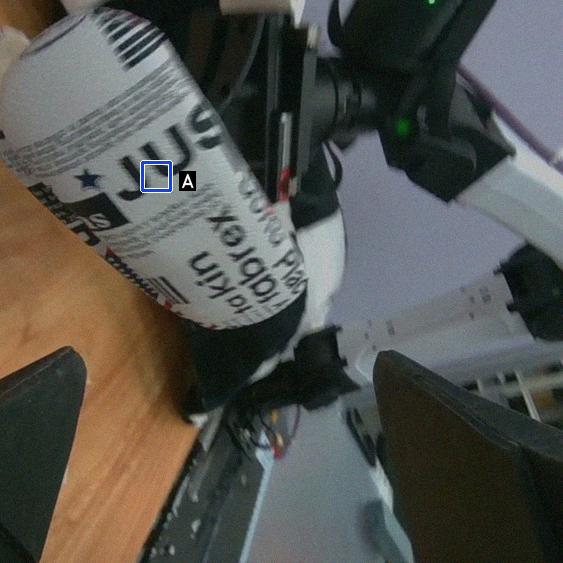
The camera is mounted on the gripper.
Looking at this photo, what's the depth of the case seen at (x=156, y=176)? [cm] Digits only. 16.7
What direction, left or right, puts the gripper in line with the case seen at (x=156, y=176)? left
